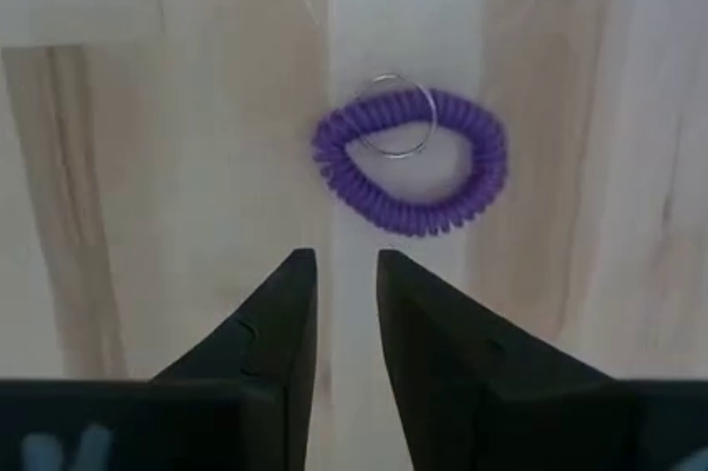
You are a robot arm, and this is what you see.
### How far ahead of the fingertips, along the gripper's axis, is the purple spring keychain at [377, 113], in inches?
2.1 inches

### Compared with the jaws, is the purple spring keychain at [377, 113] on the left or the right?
right

